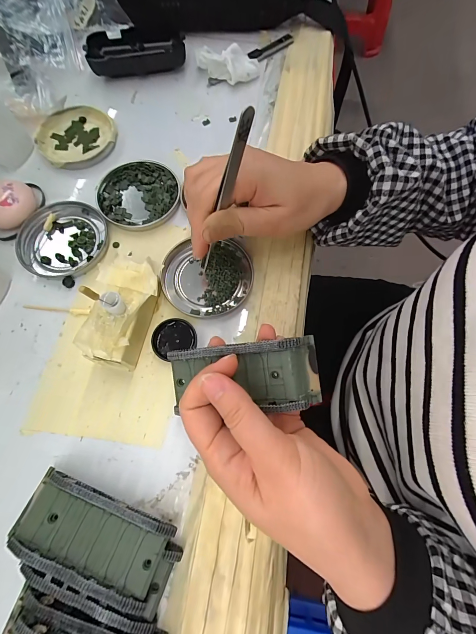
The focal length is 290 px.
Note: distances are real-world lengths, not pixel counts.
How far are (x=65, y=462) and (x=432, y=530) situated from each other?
0.252m

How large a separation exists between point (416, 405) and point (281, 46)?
441mm

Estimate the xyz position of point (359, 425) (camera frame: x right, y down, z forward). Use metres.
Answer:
(0.125, 0.112, 0.303)

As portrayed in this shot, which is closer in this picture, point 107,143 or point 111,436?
point 111,436

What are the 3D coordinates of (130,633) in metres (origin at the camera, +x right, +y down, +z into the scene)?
(-0.063, 0.185, 0.172)

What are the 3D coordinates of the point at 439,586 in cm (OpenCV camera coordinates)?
(10.6, 14.2, 15.4)

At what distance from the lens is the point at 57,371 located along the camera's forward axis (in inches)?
9.37

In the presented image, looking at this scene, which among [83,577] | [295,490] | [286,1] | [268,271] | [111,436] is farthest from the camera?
[286,1]

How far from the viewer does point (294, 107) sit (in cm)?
32.9

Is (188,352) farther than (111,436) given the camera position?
No

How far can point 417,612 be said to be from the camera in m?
0.148

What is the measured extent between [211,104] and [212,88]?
2.7 centimetres

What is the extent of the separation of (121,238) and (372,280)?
40.5cm

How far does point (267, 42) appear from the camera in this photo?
1.246ft

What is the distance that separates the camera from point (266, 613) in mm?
186

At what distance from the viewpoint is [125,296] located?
0.224 m

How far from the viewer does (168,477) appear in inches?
8.39

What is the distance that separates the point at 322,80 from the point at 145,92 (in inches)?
8.15

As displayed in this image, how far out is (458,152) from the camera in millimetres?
272

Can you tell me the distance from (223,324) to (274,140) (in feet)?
0.727

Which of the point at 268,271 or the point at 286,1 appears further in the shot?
the point at 286,1

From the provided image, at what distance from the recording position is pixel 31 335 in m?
0.247

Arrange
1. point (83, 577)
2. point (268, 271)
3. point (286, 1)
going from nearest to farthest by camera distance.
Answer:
point (83, 577) → point (268, 271) → point (286, 1)
